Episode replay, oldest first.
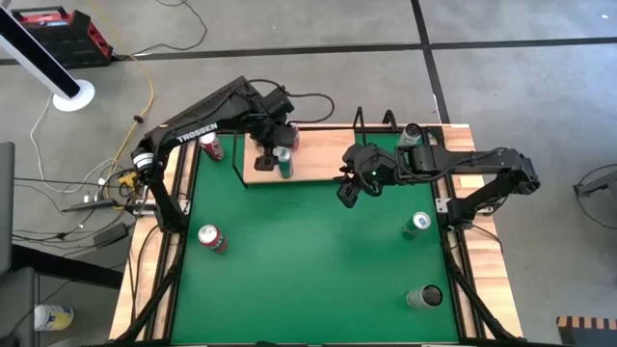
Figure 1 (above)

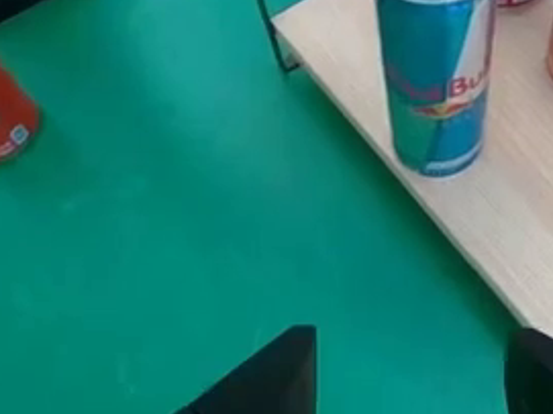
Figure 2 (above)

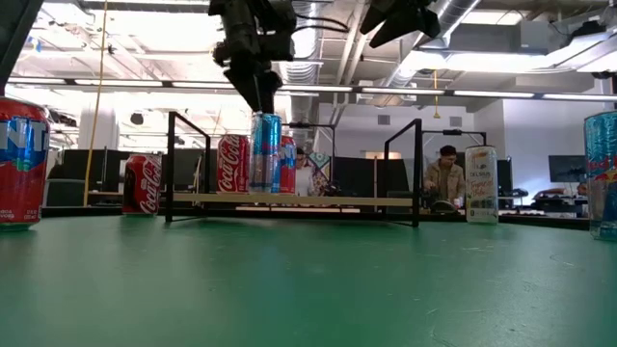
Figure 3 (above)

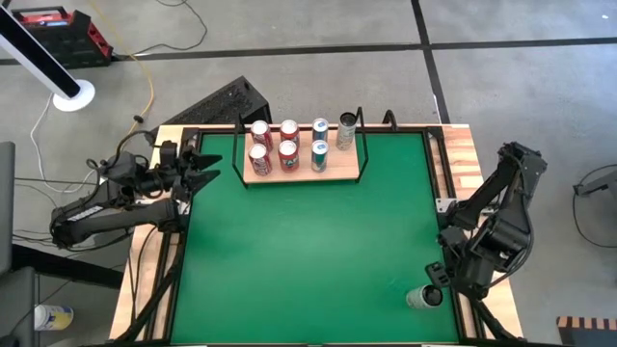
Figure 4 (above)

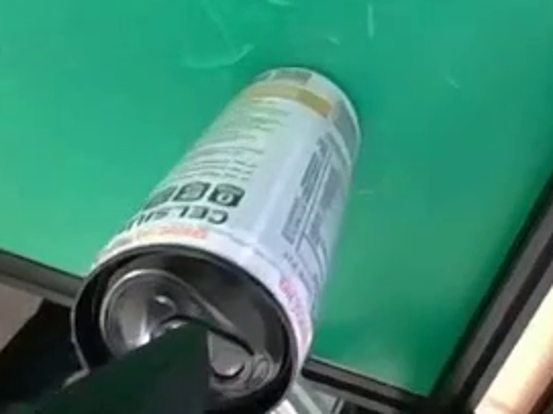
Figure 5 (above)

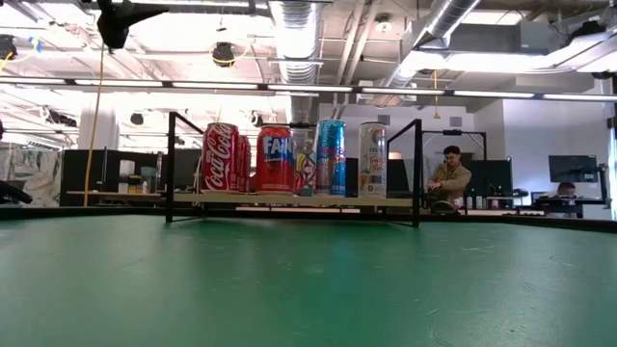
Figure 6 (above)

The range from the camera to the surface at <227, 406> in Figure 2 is 7.4 centimeters.
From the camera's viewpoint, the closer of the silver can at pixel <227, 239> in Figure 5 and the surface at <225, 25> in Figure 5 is the silver can at pixel <227, 239> in Figure 5.
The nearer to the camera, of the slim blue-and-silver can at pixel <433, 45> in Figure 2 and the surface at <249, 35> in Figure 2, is the slim blue-and-silver can at pixel <433, 45> in Figure 2.
